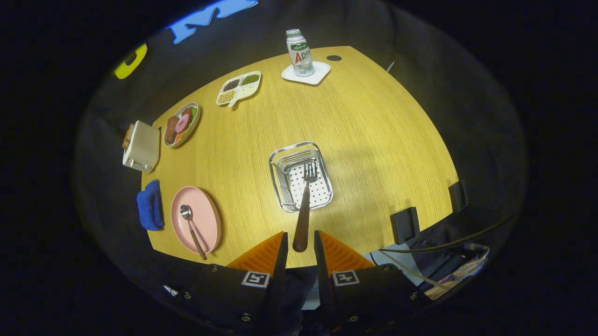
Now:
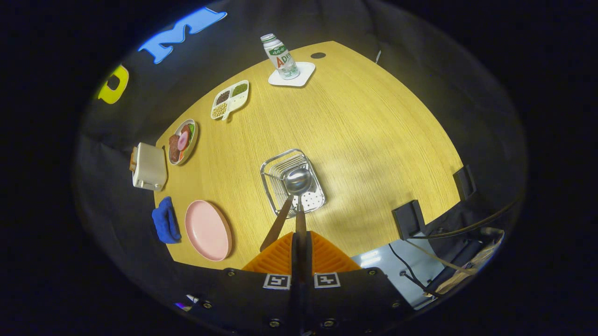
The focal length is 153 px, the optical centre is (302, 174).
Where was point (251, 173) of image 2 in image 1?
[251, 164]
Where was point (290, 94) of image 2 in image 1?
[302, 90]
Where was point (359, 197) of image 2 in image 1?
[361, 199]
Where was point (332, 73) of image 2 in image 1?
[346, 77]
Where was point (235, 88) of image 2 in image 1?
[245, 78]
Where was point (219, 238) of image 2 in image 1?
[207, 229]
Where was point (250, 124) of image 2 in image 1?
[257, 115]
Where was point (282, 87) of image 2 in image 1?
[295, 82]
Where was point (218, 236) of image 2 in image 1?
[206, 228]
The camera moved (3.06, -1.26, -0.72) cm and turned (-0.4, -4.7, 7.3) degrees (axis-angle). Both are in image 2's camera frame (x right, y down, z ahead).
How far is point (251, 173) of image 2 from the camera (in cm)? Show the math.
In image 1: (251, 164)
Lens distortion: small
With the camera's turn undone = (251, 164) rotated by (0.4, 4.7, -7.3) degrees = (264, 169)
Parallax in x = 264 - 251 = 13 px
Pixels from centre = 264 - 302 = -38 px
Depth = (focal length · move right - pixels from centre · move ahead) / parallax = (153 · 3.06 - (-38) · (-0.72)) / 13 = (468.18 - 27.36) / 13 = 440.82 / 13 = 33.9 cm
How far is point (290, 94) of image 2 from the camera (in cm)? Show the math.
In image 1: (302, 90)
Lens distortion: too large to triangulate
Estimated depth ≈ 37.4 cm
